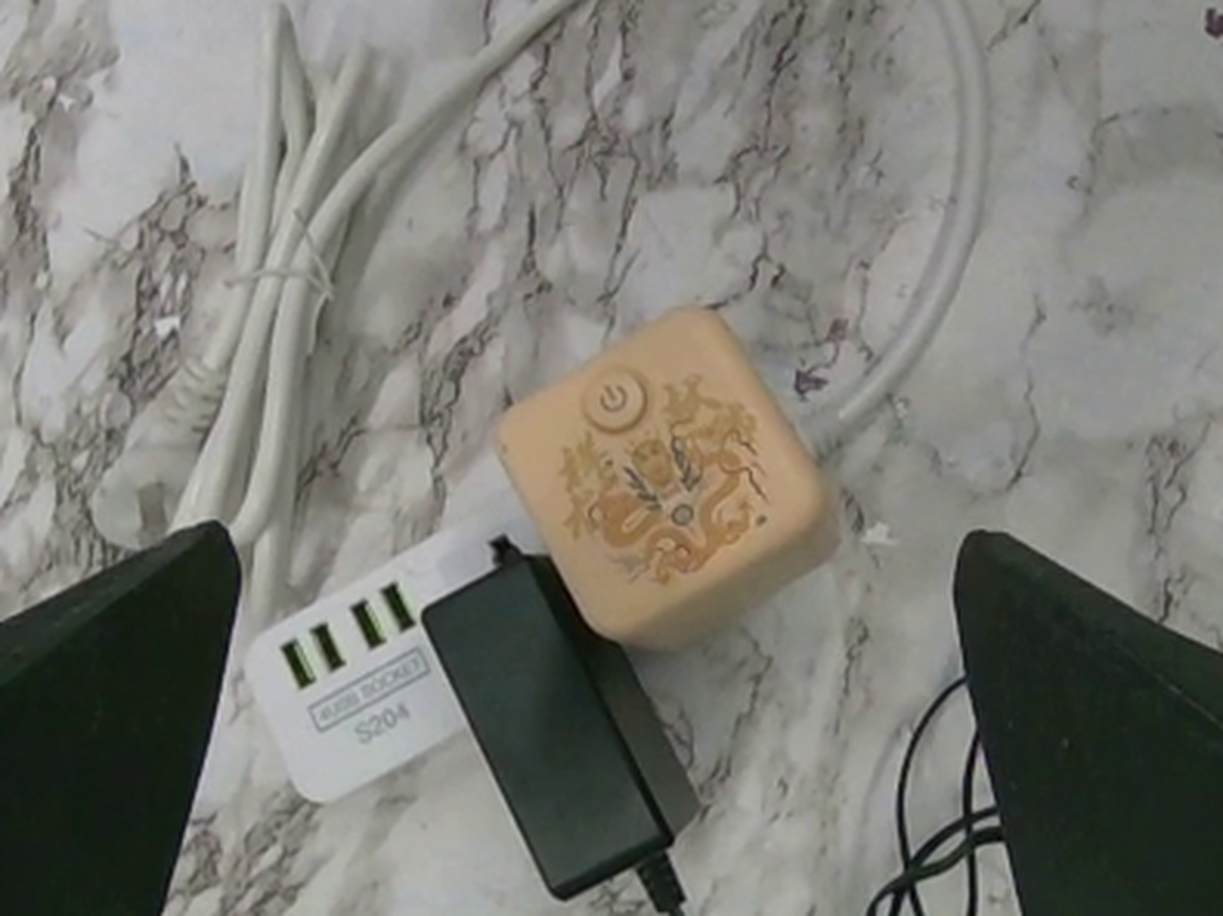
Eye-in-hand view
Which is nearer the right edge of the frame, the black adapter or the white power strip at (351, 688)? -> the black adapter
Which way should I push the black adapter to get it farther from the white power strip: right or left, from the camera's view? -> right
